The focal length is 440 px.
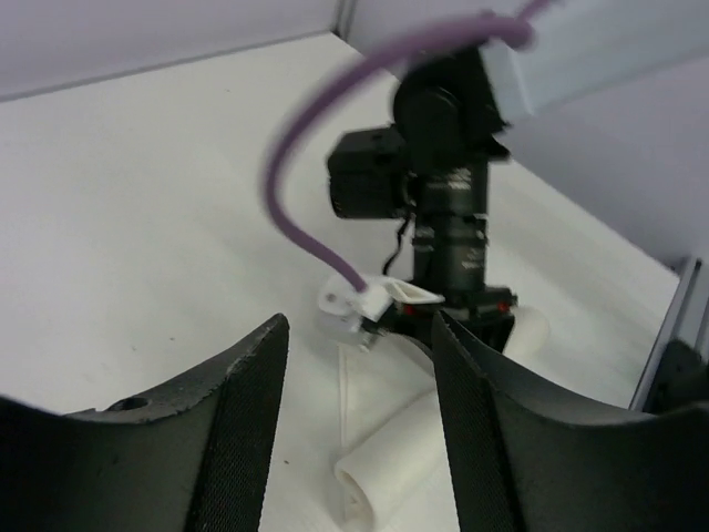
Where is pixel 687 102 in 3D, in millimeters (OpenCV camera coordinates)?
(427, -216, 560)

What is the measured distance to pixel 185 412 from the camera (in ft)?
0.23

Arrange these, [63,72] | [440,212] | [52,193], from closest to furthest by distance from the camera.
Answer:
1. [440,212]
2. [52,193]
3. [63,72]

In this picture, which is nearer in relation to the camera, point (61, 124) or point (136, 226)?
point (136, 226)

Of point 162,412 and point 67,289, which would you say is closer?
point 162,412

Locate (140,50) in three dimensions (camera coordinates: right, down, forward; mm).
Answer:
(-295, -291, 574)

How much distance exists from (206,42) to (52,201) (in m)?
0.36

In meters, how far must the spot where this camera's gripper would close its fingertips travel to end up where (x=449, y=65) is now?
0.17

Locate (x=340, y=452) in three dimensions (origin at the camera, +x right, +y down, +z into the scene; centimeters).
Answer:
(-1.6, 14.5, 33.9)

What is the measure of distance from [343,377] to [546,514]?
324mm

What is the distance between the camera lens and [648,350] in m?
0.50

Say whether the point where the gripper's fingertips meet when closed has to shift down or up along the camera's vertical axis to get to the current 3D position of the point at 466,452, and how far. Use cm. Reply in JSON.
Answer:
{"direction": "down", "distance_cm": 2.4}

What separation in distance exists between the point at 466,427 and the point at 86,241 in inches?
16.12

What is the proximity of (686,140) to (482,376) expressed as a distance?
0.67 m

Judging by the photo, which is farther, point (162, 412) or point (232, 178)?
point (232, 178)

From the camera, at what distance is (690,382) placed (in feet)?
1.42

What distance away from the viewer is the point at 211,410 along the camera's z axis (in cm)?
7.5

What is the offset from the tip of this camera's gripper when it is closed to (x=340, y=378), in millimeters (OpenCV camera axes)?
(-16, 78, 228)

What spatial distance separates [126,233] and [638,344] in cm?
56.7

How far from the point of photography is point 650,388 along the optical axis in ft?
1.50

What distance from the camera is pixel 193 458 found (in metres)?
0.07

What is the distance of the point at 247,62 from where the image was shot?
0.66 meters

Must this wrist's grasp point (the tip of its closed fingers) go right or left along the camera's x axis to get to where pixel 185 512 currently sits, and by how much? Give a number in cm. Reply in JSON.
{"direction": "left", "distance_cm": 2.6}

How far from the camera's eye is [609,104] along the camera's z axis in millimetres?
616

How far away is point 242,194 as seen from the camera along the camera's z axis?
48.3 cm

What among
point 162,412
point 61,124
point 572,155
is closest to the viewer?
point 162,412

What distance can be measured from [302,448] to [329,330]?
0.381 ft
